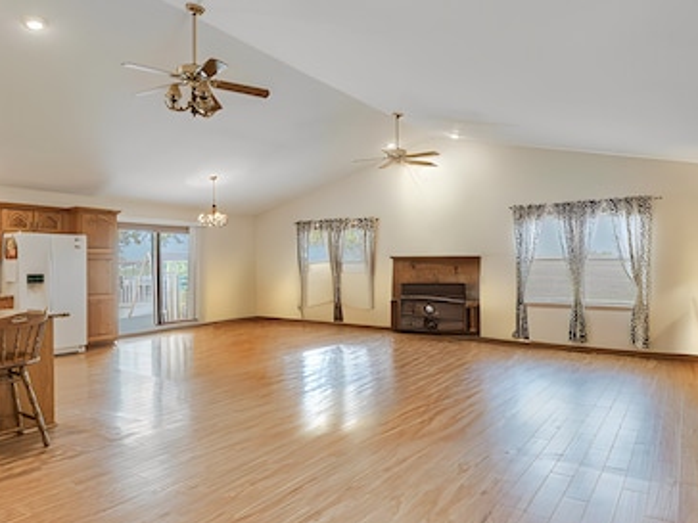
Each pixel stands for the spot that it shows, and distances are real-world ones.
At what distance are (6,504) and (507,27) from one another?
12.5 feet

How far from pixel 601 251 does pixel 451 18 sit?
5.55 metres

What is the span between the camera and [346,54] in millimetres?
4062

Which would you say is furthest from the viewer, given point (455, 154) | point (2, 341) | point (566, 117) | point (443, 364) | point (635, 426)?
point (455, 154)

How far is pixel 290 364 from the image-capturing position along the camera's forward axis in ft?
20.1

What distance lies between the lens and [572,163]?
7650 mm

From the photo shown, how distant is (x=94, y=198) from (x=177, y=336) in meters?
2.69

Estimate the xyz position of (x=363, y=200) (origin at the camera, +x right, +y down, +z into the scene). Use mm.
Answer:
(236, -1165, 9735)

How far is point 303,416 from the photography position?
3.99 meters

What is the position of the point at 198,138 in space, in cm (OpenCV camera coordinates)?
(-202, -160, 651)

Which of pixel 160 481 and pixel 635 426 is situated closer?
pixel 160 481

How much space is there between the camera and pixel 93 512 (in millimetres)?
2342

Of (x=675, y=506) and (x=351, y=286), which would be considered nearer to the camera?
(x=675, y=506)

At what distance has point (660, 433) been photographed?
3.74 meters

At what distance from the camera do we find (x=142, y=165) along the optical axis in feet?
22.9

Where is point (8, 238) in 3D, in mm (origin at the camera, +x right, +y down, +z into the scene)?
(-4655, -300, 6470)

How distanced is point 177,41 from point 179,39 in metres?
0.04

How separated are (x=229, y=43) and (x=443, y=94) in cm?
207

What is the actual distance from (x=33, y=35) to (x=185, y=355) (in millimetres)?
4224

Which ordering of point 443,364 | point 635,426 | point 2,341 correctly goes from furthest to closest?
point 443,364
point 635,426
point 2,341

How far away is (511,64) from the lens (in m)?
3.63

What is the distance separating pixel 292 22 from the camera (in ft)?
11.6

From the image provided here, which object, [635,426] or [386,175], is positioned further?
[386,175]
